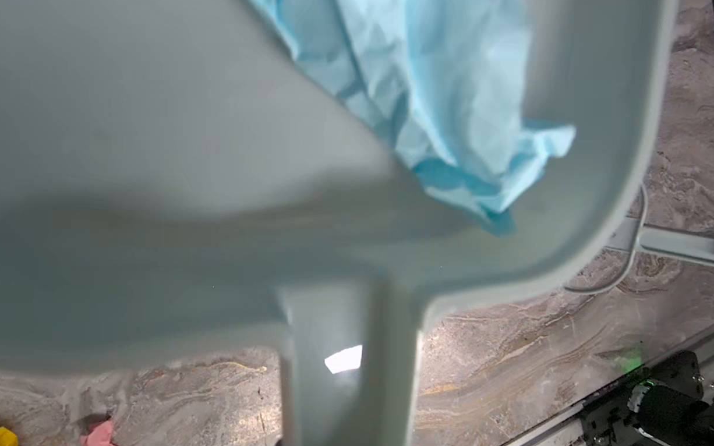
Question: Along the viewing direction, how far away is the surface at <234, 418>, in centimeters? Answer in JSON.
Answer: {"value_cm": 37.8}

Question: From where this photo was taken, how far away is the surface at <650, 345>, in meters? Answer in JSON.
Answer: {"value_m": 0.544}

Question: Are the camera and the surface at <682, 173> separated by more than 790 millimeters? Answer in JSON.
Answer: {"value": false}

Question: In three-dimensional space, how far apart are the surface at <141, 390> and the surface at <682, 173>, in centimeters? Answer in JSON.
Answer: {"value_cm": 70.7}

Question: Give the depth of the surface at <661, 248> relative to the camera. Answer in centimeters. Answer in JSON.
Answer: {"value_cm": 28.4}

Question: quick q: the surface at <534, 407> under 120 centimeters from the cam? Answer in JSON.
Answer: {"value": true}

